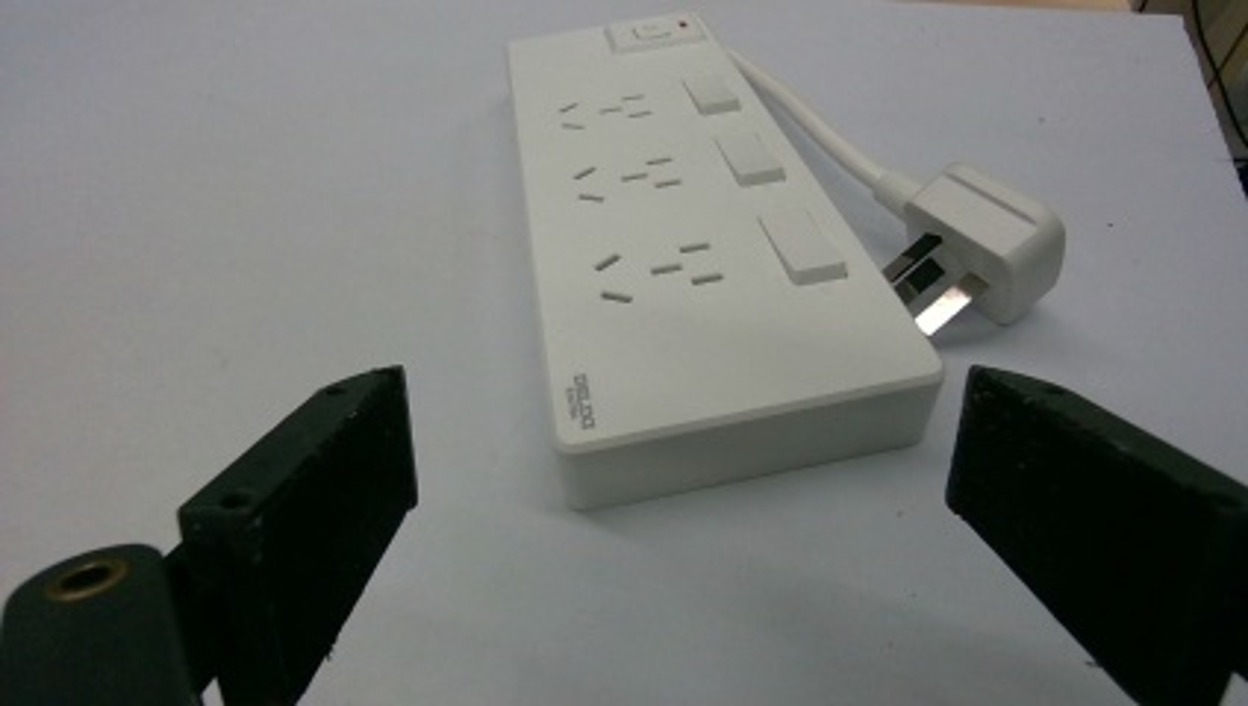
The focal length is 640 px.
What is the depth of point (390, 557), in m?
0.14
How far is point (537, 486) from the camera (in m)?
0.15
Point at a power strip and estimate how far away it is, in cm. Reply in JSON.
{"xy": [743, 360], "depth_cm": 14.2}
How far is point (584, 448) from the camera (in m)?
0.13
